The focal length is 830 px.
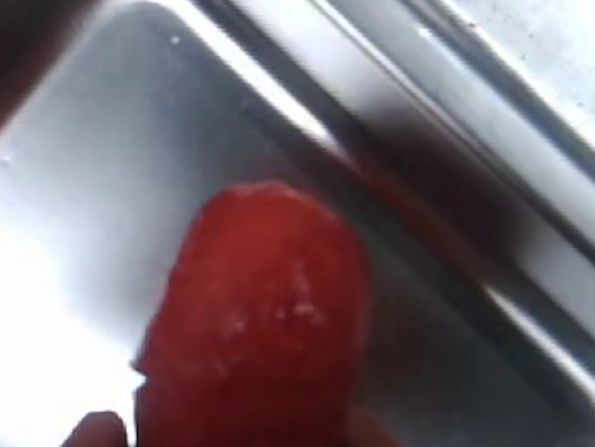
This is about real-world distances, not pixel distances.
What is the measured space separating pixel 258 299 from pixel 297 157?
0.058 metres

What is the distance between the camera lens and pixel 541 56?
0.465ft

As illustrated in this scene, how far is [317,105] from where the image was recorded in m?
0.139

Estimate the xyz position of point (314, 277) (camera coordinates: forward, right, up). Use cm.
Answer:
(9.1, 0.2, -0.6)

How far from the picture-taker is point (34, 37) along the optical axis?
13.4 centimetres

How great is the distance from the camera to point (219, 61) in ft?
0.461

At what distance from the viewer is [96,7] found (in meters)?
0.136

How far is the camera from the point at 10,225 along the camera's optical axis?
5.72 inches

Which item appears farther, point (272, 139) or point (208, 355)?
point (272, 139)

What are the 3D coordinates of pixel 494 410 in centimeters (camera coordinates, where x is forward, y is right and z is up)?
(14.9, 3.4, -3.3)

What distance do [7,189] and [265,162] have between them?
46 millimetres

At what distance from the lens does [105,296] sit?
5.80 inches

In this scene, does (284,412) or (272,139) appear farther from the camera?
(272,139)

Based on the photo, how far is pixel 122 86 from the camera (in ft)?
0.466

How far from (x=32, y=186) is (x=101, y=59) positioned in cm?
2.6

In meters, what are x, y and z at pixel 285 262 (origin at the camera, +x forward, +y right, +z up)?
(0.090, -0.001, -0.004)

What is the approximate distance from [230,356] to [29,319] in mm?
73

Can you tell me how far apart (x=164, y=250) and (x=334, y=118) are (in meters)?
0.038

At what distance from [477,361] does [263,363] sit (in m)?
0.070

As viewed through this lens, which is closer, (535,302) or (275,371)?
(275,371)

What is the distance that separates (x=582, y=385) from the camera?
0.148m
